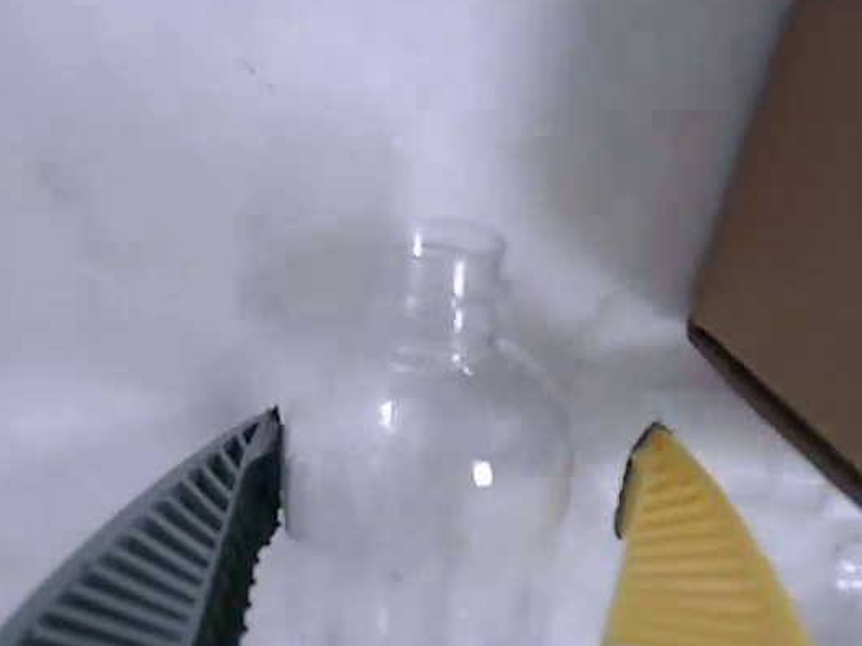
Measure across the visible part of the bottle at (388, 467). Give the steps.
Real size ≈ 5.1 cm
Edges: (287, 467), (569, 467)
Size in the image = 569 - 287 = 282 px
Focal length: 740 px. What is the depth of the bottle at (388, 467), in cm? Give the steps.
Distance = focal length * real size / size in the image = 740 * 5.1 / 282 = 13.4 cm
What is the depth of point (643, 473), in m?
0.112
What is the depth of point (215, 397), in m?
0.129
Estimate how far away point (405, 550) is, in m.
0.133
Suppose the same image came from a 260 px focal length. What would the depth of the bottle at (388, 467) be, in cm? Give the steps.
Distance = focal length * real size / size in the image = 260 * 5.1 / 282 = 4.7 cm
